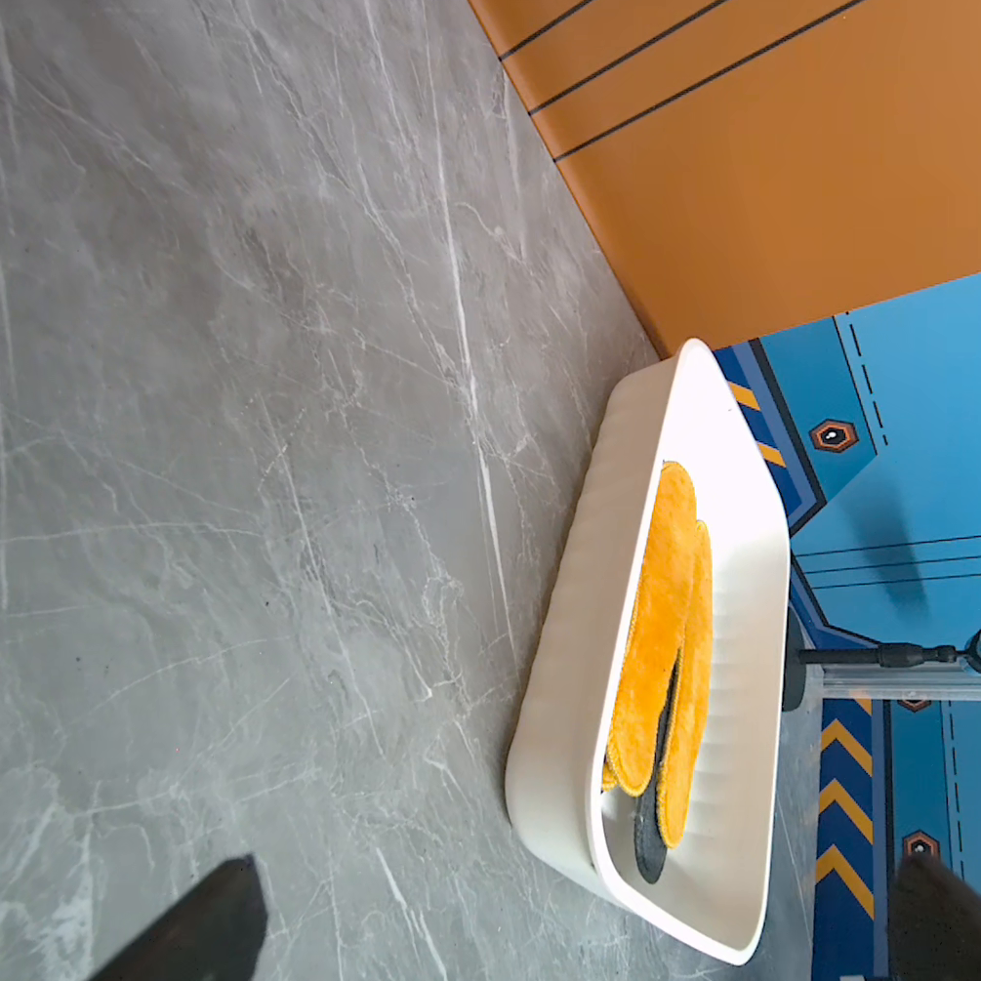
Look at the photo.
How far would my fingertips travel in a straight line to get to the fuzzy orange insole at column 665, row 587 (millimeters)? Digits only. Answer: 348
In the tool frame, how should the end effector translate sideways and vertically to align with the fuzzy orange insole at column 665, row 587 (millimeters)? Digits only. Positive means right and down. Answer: (55, 146)
